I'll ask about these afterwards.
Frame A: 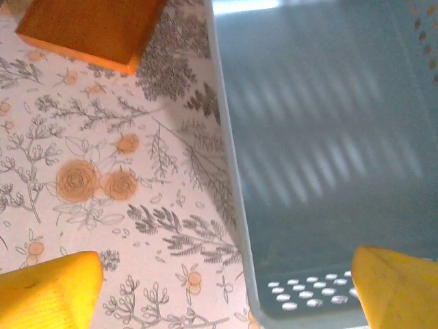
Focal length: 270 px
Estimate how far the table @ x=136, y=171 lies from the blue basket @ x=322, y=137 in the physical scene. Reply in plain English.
approx 17.3 cm
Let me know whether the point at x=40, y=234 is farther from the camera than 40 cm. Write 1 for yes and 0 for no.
0
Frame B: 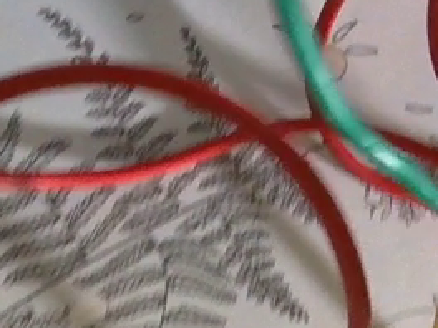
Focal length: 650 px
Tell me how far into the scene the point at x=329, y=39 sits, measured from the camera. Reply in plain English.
Depth: 13.5 cm.
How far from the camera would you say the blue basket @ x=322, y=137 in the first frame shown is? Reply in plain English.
24.7 cm from the camera.
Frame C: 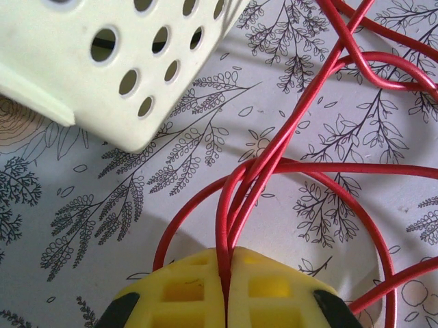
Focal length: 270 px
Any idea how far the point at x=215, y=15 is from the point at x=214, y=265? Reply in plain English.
Roughly 8.1 cm.
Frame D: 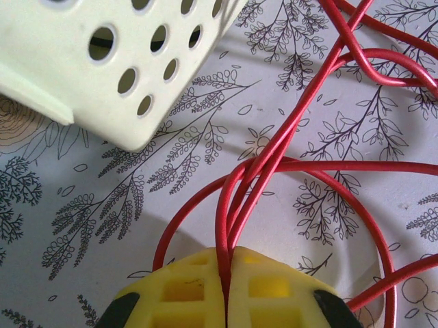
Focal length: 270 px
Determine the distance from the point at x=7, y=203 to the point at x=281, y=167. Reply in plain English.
10.9 cm or so.
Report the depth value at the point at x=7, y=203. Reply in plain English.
Somewhere near 10.5 cm.
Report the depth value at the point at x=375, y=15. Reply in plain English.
Approximately 11.4 cm.
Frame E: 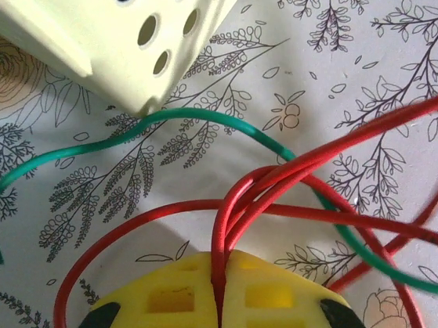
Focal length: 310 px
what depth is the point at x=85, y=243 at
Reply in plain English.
Maybe 10.0 cm.
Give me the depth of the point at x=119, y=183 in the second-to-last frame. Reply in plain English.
It's roughly 10.5 cm from the lens.
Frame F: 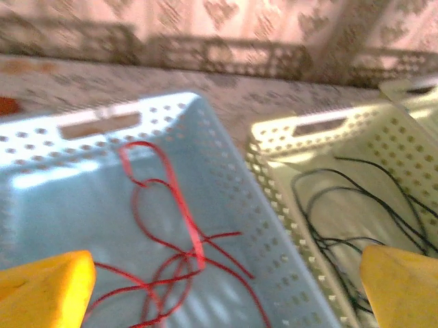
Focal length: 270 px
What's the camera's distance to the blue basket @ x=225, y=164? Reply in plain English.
Depth: 26.0 cm.
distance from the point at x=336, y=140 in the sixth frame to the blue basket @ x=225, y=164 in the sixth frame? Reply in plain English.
Straight line: 17.8 cm.
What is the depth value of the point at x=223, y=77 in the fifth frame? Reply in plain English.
10.7 cm.
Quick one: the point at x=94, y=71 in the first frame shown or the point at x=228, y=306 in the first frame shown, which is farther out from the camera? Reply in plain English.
Probably the point at x=94, y=71 in the first frame shown.
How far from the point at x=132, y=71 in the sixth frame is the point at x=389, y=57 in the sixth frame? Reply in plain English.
Somewhere around 43.6 cm.
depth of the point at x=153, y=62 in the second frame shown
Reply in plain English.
Around 12.8 cm.
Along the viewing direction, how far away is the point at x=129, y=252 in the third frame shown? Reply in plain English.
I'd say 9.8 cm.
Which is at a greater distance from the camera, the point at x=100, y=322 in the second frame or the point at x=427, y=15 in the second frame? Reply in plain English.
My answer is the point at x=427, y=15 in the second frame.
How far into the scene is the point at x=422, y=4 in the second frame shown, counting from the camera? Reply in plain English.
I'd say 14.0 cm.
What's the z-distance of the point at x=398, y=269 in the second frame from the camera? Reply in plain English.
I'd estimate 13.1 cm.
